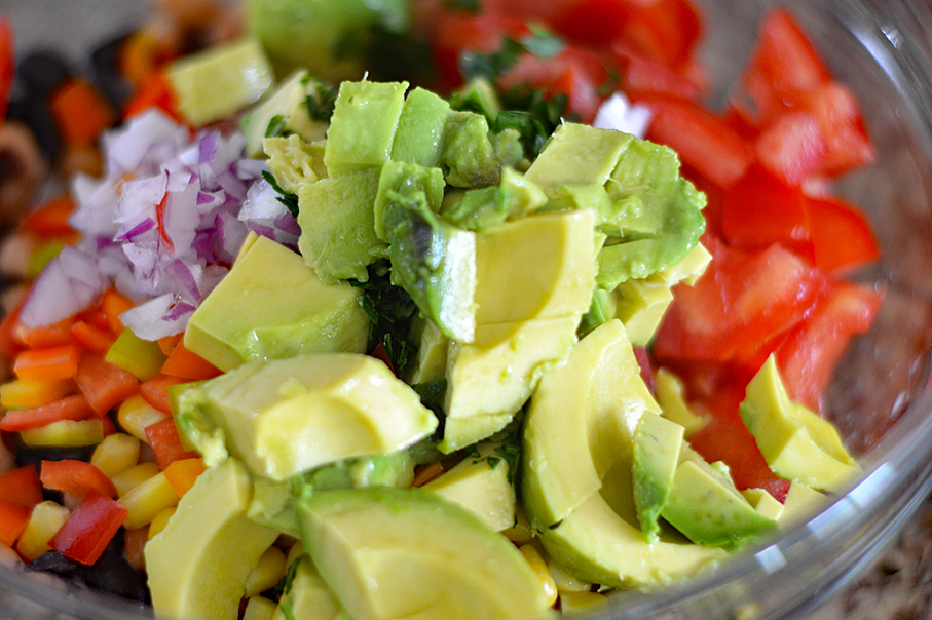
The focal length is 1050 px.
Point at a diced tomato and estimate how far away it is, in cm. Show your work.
Pixel: (738, 304)
Opposite edges: (654, 347), (812, 267)
Span in pixels = √((812 - 654)² + (347 - 267)²) = 177 px
True span ≈ 3.2 cm
Distance = focal length · true span / span in pixels = 1050 · 3.2 / 177 = 19.0 cm
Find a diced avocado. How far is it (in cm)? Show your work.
Pixel: (301, 413)
Opposite edges: (176, 421), (424, 407)
Span in pixels = √((424 - 176)² + (421 - 407)²) = 248 px
True span ≈ 3.5 cm
Distance = focal length · true span / span in pixels = 1050 · 3.5 / 248 = 14.8 cm
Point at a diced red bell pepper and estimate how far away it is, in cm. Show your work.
Pixel: (89, 529)
Opposite edges: (65, 555), (114, 501)
Span in pixels = √((114 - 65)² + (555 - 501)²) = 73 px
True span ≈ 1.2 cm
Distance = focal length · true span / span in pixels = 1050 · 1.2 / 73 = 17.3 cm
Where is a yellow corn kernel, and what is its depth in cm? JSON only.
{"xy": [541, 573], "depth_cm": 15.4}
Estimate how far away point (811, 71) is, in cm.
21.0
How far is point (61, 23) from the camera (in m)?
0.248
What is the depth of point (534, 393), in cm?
15.8
